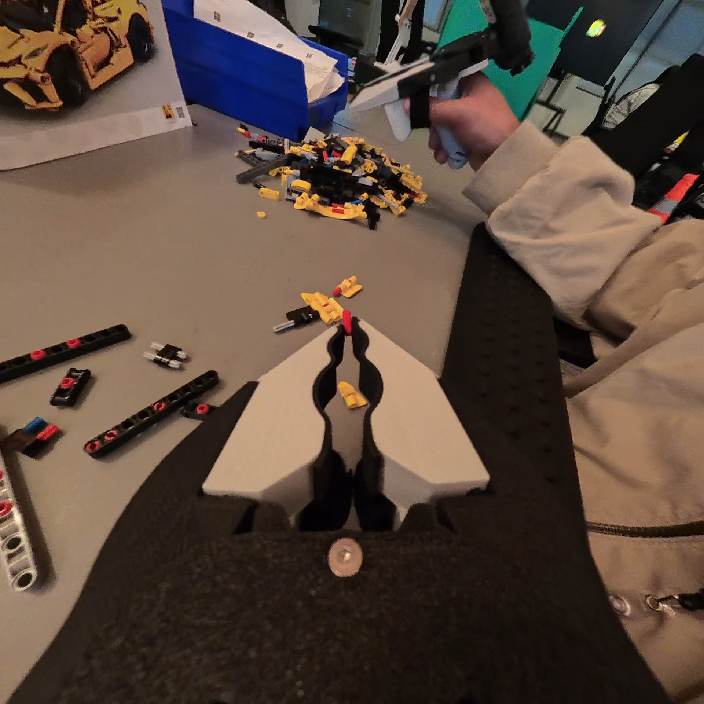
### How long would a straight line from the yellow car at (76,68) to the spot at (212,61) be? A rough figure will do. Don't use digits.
twenty-two centimetres

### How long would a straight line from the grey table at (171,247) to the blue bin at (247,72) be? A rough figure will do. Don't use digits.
thirty-six centimetres

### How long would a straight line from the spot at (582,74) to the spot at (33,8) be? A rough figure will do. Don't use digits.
five hundred ninety-four centimetres

